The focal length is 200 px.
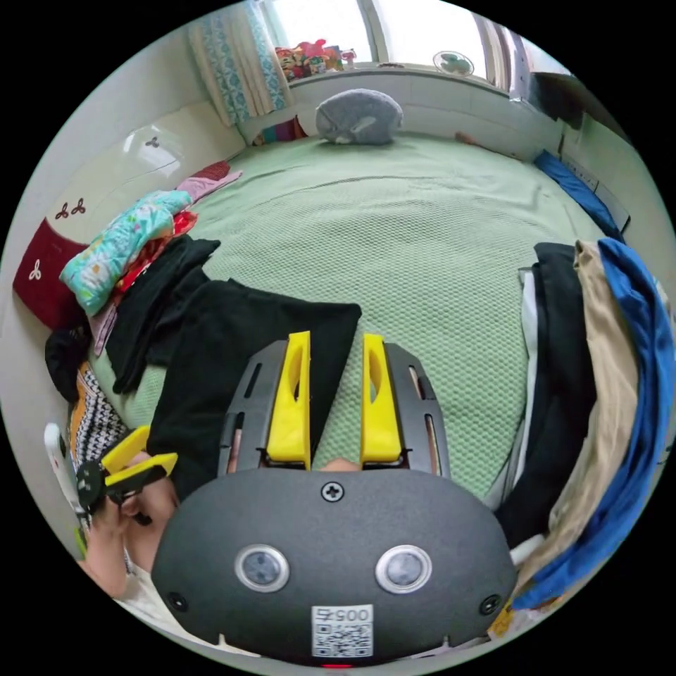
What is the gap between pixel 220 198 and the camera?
55.0 centimetres

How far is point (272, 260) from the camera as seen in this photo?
0.294m

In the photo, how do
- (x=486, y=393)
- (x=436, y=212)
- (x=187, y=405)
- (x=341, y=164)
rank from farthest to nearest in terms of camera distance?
(x=341, y=164) > (x=436, y=212) > (x=187, y=405) > (x=486, y=393)

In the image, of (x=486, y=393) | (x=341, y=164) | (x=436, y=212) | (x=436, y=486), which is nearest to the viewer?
(x=436, y=486)

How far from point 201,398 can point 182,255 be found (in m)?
0.322

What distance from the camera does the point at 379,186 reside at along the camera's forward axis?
360 millimetres

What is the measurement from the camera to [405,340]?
204mm

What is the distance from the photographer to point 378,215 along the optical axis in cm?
29.9

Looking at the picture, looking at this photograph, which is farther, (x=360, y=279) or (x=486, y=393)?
(x=360, y=279)

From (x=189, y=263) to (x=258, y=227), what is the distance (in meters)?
0.157

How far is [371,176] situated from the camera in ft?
1.305

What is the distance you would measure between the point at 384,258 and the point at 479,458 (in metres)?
0.272

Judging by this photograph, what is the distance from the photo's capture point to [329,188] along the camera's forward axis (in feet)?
1.261

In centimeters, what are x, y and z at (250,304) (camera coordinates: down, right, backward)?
(-5.0, -12.4, -25.1)

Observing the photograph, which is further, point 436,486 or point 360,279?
point 360,279

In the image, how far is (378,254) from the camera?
269 millimetres

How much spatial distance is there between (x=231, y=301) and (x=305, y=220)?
209 millimetres

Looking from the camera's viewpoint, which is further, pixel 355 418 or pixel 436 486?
pixel 355 418

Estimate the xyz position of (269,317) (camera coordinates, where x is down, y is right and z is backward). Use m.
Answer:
(-0.029, -0.091, -0.239)

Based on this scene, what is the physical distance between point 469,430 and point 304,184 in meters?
0.615

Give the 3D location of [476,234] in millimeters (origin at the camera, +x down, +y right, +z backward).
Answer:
(-177, 227, -252)

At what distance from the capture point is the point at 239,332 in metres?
0.238

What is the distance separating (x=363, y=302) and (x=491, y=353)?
15.9 cm
